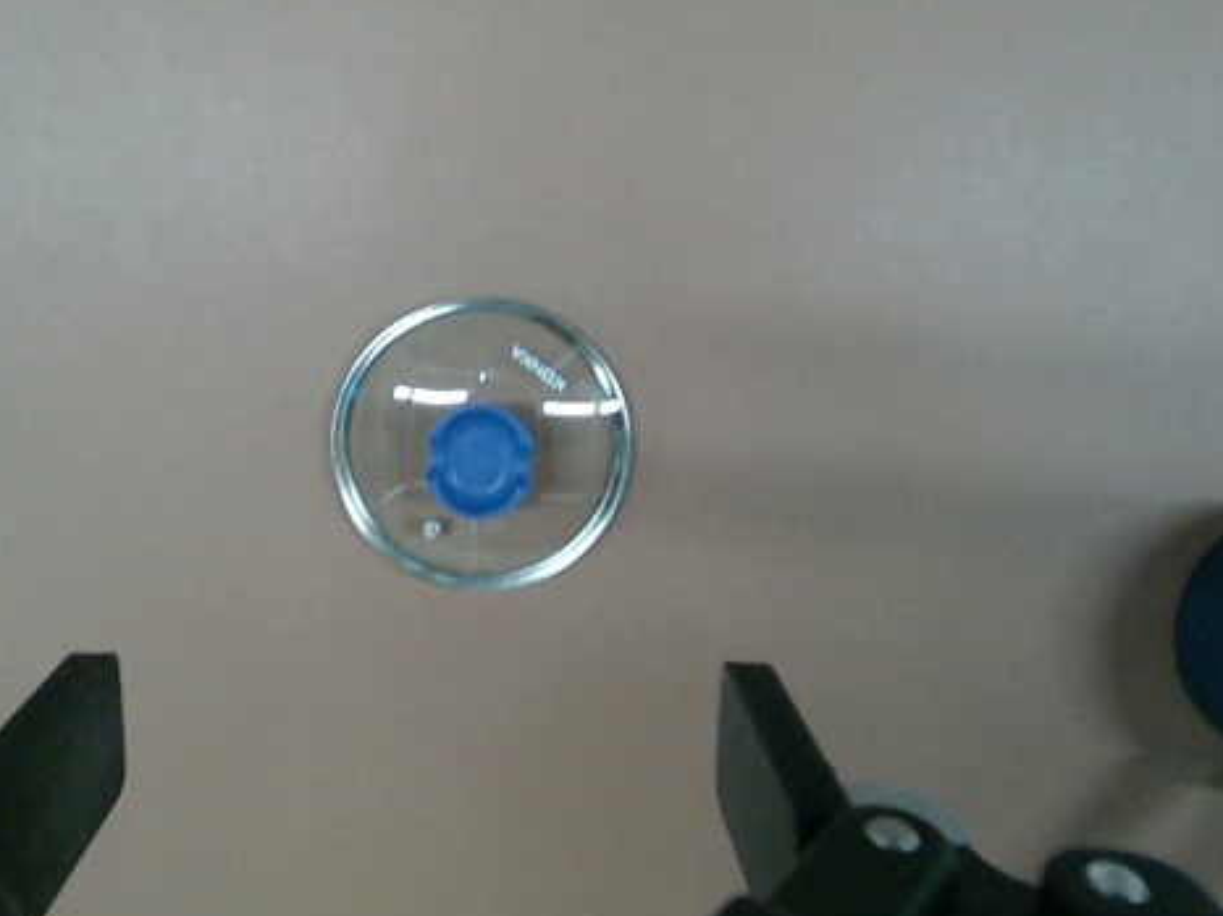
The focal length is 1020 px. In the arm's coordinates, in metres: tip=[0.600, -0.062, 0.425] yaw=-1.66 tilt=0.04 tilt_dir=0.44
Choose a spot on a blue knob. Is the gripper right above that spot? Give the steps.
Blue knob: at (481, 468)
Spot straight below the gripper: (480, 412)
Error right in the image ≈ 0.000 m
Error up in the image ≈ -0.029 m
Image right, in the arm's axes = (cos(yaw), sin(yaw)) = (cos(-1.66), sin(-1.66)) = (-0.089, -0.996)
Image up, in the arm's axes = (-sin(yaw), cos(yaw)) = (0.996, -0.089)
Move = error right × image right + error up × image up = 0.000 × (-0.089, -0.996) + (-0.029) × (0.996, -0.089) = (-0.029, 0.003) m
Goal = tip + move = (0.600, -0.062) + (-0.029, 0.003) = (0.571, -0.059) m
Length of the move = √((-0.029)² + 0.003²) = 0.029 m
Lined up (within 0.02 m)? 0.029 ≥ 0.02, so no
